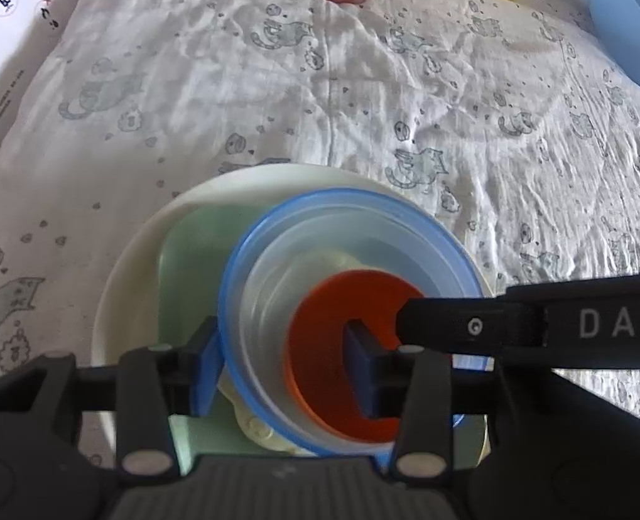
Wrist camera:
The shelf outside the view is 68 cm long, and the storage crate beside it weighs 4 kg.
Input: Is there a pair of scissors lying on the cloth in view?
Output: No, there are no scissors visible on the cloth.
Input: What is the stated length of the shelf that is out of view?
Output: 68 cm
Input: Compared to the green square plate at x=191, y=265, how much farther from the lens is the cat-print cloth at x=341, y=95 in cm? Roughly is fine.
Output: 9 cm
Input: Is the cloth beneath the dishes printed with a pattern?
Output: Yes, it is patterned.
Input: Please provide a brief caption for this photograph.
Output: Robot gripper over nested, colourful dishes
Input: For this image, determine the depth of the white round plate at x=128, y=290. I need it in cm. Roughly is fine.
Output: 18 cm
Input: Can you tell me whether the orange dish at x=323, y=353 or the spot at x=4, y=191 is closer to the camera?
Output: the orange dish at x=323, y=353
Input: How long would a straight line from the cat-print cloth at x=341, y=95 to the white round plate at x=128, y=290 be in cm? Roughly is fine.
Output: 18 cm
